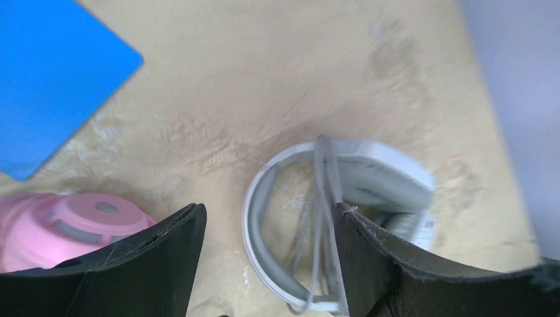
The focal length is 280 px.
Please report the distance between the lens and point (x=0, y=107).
Looks like 25 cm.
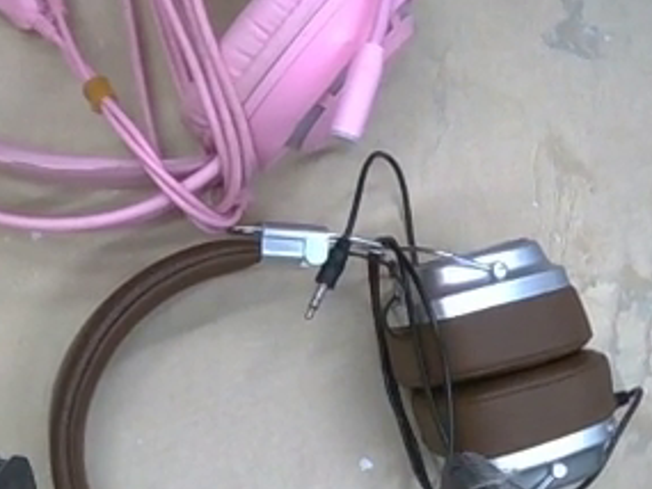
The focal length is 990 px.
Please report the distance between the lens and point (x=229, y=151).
Looks like 34 cm.
